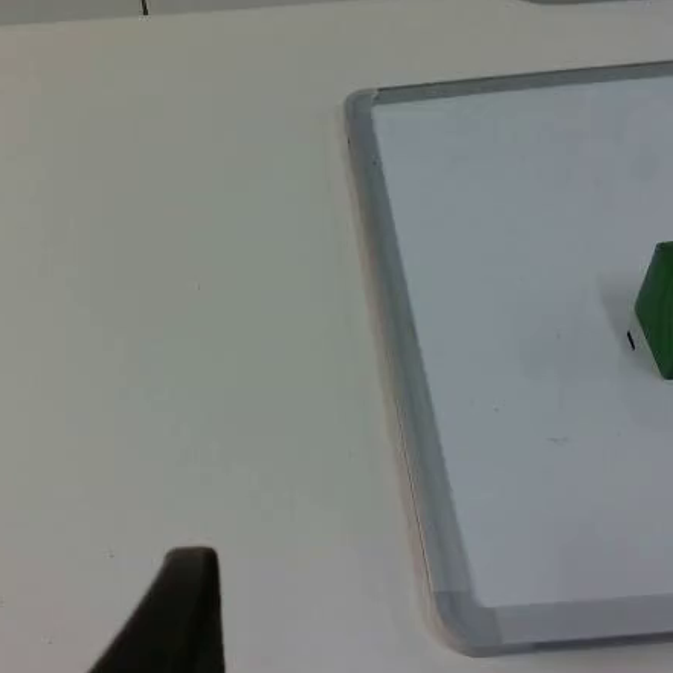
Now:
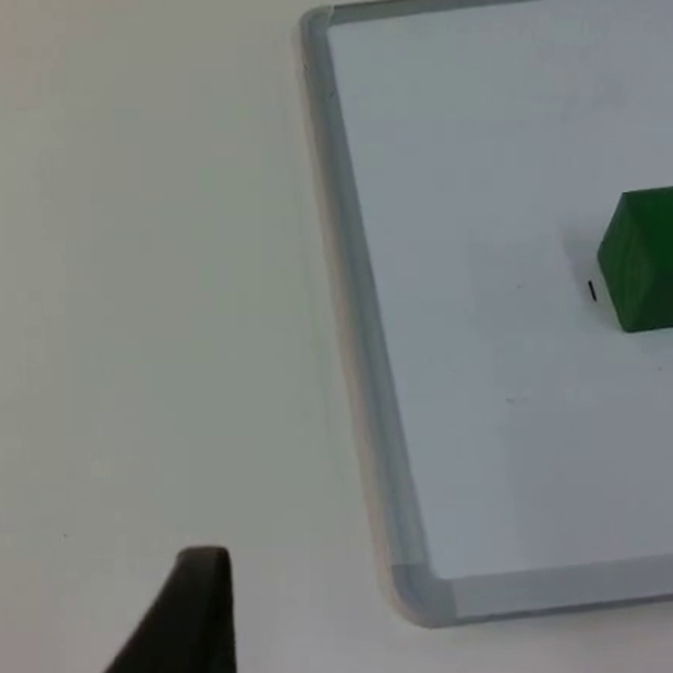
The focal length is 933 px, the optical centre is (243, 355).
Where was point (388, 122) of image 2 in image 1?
[429, 188]
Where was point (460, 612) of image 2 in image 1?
[504, 640]
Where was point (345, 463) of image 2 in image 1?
[388, 495]
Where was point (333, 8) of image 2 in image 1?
[376, 90]
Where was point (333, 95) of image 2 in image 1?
[376, 164]
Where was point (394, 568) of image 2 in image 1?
[437, 595]
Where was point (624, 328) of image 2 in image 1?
[664, 375]
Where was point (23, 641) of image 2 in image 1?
[67, 655]
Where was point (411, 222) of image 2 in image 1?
[451, 276]
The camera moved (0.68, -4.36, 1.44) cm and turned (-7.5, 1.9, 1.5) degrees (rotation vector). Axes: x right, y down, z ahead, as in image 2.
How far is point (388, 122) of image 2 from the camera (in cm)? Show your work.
Same point in image 1: (429, 188)
Lens distortion: small
With the camera's turn undone = (429, 188) rotated by (7.5, -1.9, -1.5) degrees = (396, 55)
Parallax in y = 55 - 122 = -67 px
Pixels from centre = 55 - 355 = -300 px
Depth = (focal length * move down - pixels from centre * move ahead) / parallax = (933 * (-4.36) - (-300) * 1.44) / (-67) = (-4067.88 - (-432)) / (-67) = -3635.88 / (-67) = 54.3 cm
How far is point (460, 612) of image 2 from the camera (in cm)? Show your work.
Same point in image 1: (504, 640)
Lens distortion: small
With the camera's turn undone = (504, 640) rotated by (7.5, -1.9, -1.5) degrees = (469, 503)
Parallax in y = 503 - 612 = -109 px
Pixels from centre = 503 - 355 = 148 px
Depth = (focal length * move down - pixels from centre * move ahead) / parallax = (933 * (-4.36) - 148 * 1.44) / (-109) = (-4067.88 - 213.12) / (-109) = -4281 / (-109) = 39.3 cm
